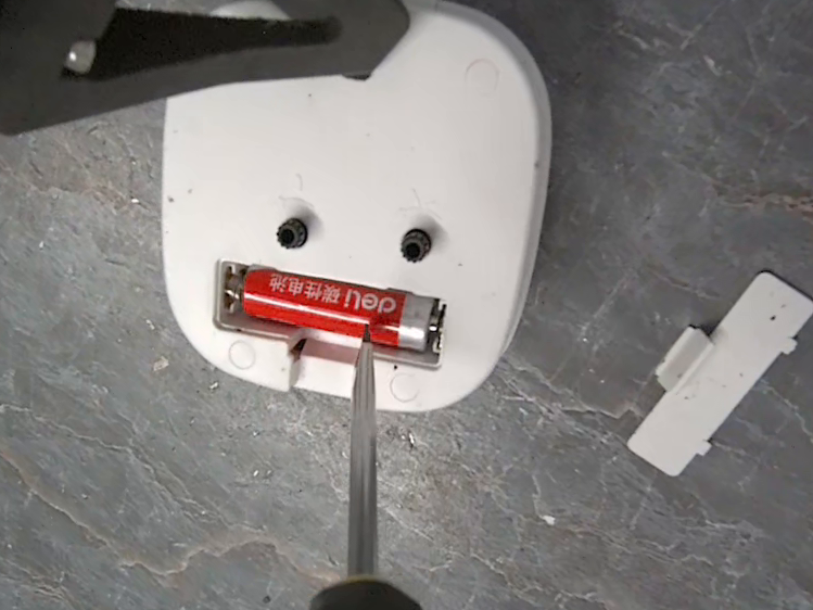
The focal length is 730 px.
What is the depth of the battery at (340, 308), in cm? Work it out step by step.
Actual size ≈ 5.5 cm
Edges: (227, 287), (440, 327)
Size in pixels = √((440 - 227)² + (327 - 287)²) = 217 px
Distance from the camera = focal length · actual size / size in pixels = 730 · 5.5 / 217 = 18.5 cm
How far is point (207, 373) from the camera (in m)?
0.24
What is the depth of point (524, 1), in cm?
18.6
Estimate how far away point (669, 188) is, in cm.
19.2
